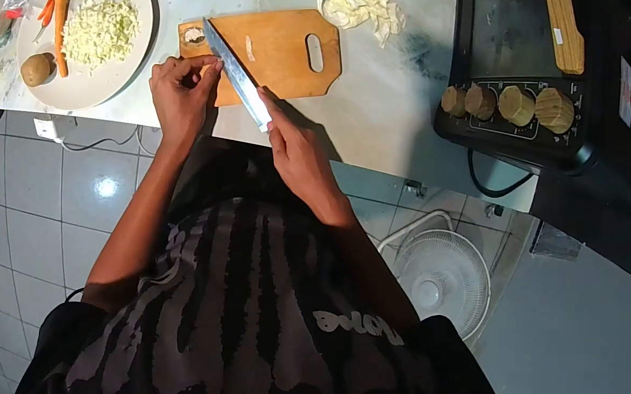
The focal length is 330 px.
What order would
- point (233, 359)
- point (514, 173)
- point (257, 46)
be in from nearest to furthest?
point (233, 359) < point (257, 46) < point (514, 173)

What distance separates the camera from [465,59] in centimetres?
44.5

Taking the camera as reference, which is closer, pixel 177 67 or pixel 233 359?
pixel 233 359

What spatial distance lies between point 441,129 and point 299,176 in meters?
0.259

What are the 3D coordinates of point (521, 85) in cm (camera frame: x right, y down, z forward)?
(25.2, -12.9, 31.8)

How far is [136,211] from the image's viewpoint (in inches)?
14.74

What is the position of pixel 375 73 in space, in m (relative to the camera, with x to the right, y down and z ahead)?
(0.102, -0.194, 0.493)

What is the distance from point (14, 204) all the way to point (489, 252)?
2.782m

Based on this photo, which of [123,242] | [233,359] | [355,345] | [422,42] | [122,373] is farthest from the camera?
[422,42]

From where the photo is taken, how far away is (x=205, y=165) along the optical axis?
0.631 meters

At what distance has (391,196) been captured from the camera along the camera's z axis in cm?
153.6

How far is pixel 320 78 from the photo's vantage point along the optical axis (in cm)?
46.7

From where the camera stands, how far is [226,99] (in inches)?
17.65

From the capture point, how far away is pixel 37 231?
1280 millimetres

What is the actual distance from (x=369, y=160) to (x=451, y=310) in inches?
36.96

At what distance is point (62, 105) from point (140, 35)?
173 mm

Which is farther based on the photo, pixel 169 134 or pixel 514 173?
pixel 514 173

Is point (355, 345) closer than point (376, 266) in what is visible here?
Yes

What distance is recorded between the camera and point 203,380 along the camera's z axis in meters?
0.172

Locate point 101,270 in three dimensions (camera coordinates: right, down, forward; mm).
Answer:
(-270, 96, 350)

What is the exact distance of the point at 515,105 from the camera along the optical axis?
0.311m

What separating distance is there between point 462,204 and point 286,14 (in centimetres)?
148.2

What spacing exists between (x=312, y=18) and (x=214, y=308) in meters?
0.411
